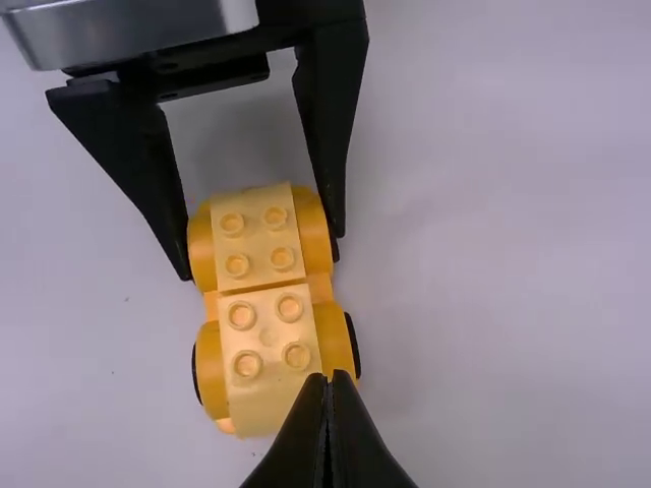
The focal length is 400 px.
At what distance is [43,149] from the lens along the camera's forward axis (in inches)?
8.01

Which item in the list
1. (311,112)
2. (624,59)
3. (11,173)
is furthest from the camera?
(624,59)

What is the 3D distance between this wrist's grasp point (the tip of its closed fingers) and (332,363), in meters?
0.040

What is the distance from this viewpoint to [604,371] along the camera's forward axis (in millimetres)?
167

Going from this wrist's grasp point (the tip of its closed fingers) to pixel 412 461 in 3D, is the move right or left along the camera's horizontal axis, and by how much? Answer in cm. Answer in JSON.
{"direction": "right", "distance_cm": 3.3}

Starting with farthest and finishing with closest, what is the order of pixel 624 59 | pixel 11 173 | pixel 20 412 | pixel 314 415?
1. pixel 624 59
2. pixel 11 173
3. pixel 20 412
4. pixel 314 415

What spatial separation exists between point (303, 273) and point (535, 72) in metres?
0.180

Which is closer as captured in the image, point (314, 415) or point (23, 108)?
point (314, 415)

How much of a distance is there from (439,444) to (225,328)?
9.7 centimetres

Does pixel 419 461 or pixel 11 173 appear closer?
pixel 419 461

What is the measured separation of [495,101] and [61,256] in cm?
23.1

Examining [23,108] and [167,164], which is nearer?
[167,164]

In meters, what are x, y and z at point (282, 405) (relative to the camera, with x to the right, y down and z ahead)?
(-0.015, 0.051, 0.131)

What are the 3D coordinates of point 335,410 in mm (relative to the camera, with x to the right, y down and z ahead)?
(2, 29, 73)

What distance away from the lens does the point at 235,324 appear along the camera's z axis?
133 mm

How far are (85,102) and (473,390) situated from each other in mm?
173

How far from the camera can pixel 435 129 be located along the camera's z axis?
206 millimetres

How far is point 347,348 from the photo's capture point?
138 millimetres

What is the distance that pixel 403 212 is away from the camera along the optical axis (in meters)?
0.191

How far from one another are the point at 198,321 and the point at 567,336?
16.0cm

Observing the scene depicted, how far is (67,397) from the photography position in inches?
6.48

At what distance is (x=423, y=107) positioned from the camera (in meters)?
0.211

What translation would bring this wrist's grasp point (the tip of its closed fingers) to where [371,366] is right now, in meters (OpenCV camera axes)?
(0.018, 0.015, 0.073)

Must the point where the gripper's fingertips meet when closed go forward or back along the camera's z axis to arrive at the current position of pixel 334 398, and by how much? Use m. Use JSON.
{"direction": "back", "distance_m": 0.018}

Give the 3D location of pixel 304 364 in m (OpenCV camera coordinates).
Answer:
(-0.007, 0.037, 0.129)

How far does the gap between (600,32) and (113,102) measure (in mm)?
260

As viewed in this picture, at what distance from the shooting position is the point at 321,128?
5.42 inches
